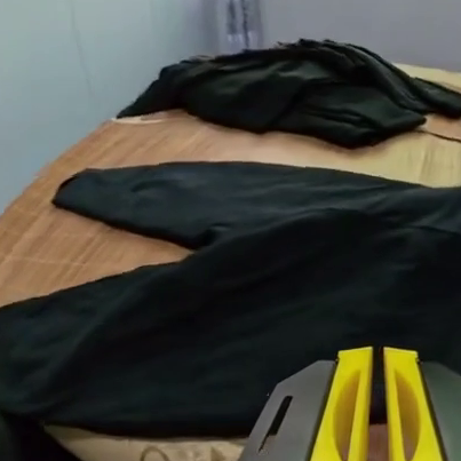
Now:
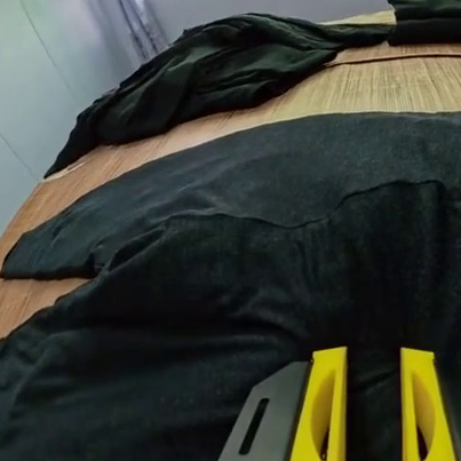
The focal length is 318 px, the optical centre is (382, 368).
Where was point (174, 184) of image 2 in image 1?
[281, 201]
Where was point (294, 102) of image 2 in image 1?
[387, 159]
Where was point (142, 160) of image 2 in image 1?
[239, 154]
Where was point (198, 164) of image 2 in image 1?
[304, 191]
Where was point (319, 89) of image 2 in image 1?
[408, 154]
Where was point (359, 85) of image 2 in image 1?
[441, 162]
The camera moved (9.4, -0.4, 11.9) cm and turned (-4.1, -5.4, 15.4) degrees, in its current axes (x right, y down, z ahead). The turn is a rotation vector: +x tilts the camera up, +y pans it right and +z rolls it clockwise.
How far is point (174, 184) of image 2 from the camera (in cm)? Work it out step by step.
Same point in image 1: (281, 201)
Lens distortion: too large to triangulate
Depth ~ 34.0 cm
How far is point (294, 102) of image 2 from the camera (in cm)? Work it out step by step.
Same point in image 1: (387, 159)
Lens distortion: too large to triangulate
Depth ~ 42.8 cm
